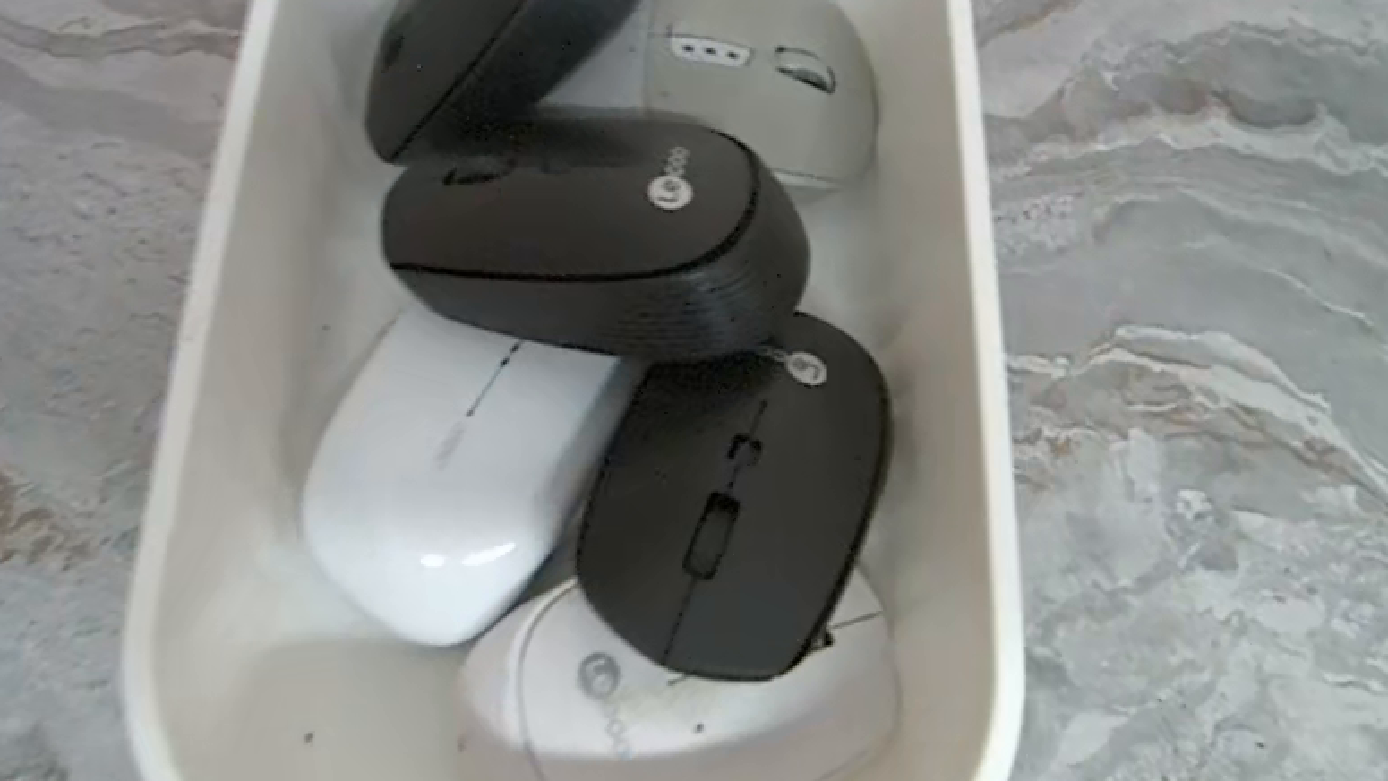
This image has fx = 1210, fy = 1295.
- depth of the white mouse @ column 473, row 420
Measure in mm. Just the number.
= 274
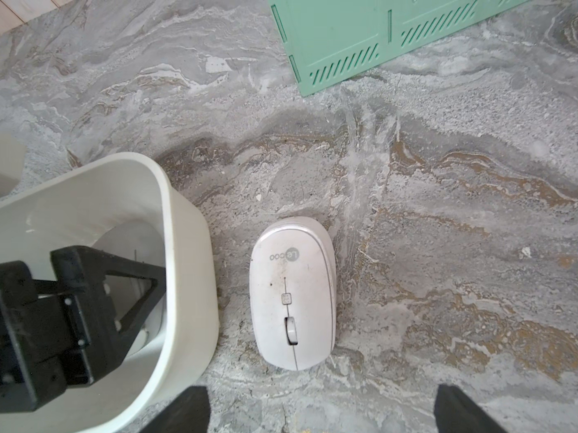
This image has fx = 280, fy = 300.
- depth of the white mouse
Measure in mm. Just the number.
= 183
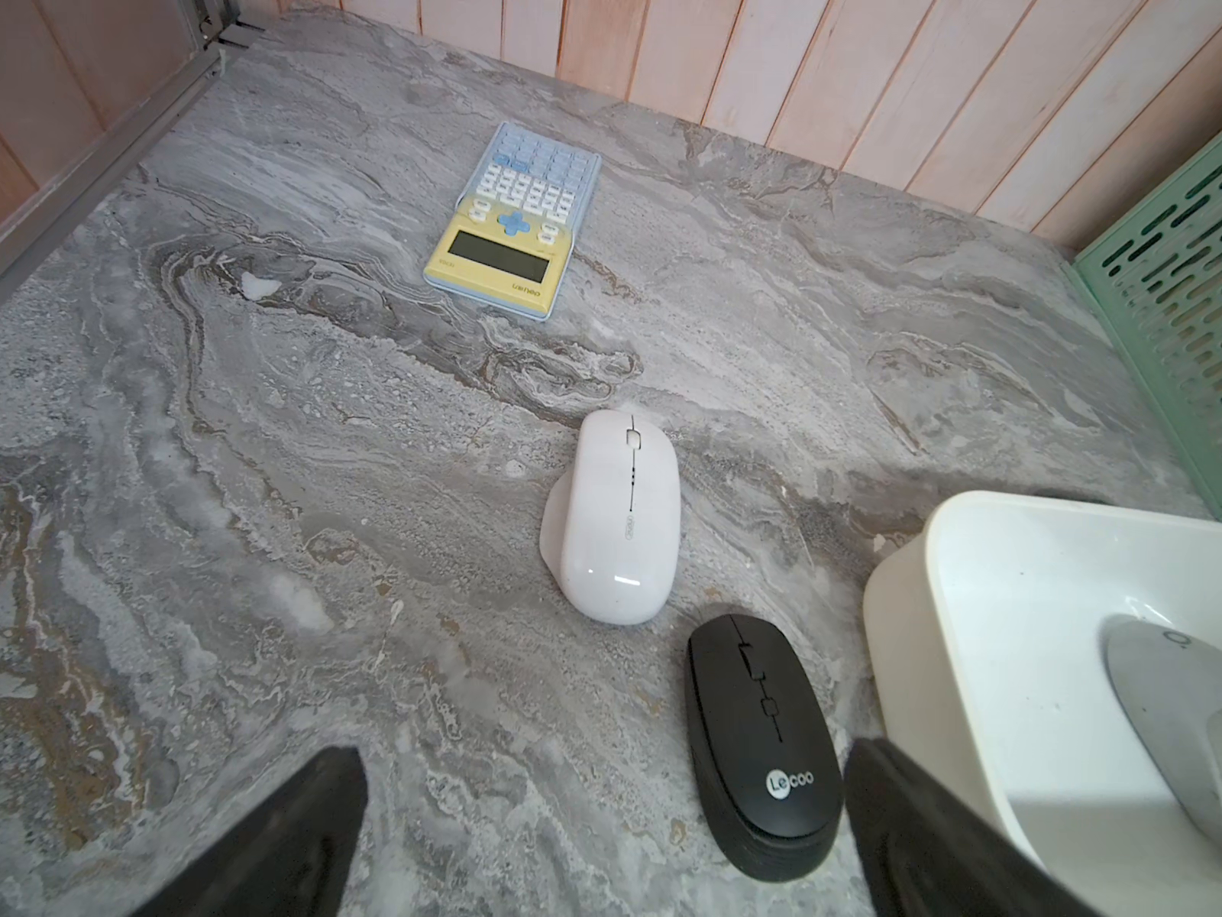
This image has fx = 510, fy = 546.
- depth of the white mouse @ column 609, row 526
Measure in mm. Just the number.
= 237
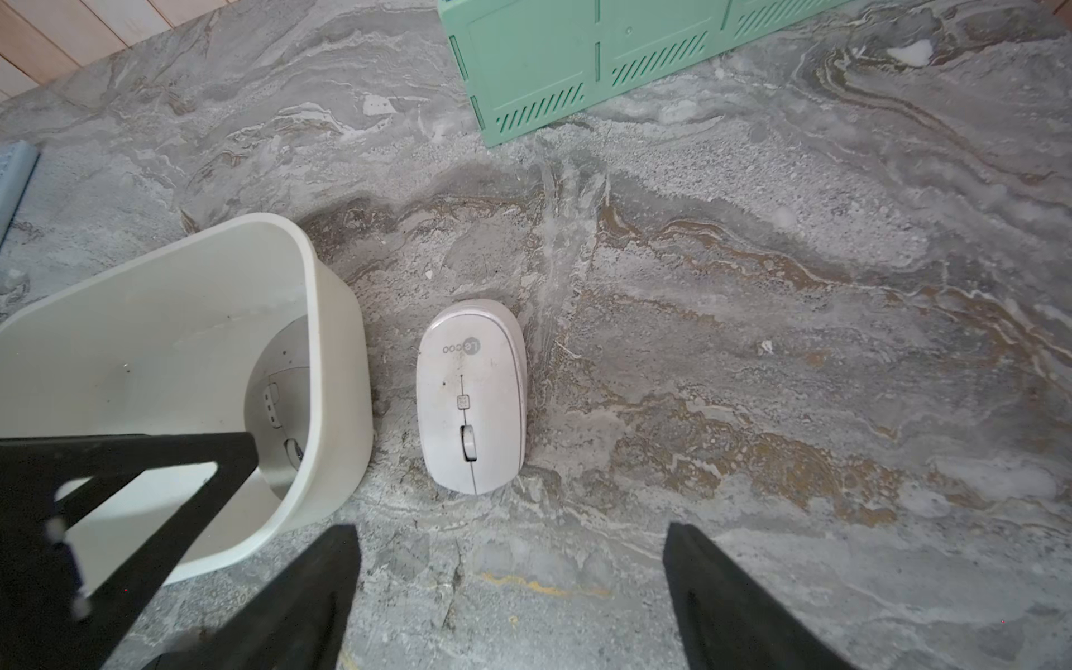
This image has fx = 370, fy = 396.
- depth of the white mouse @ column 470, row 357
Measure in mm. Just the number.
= 196
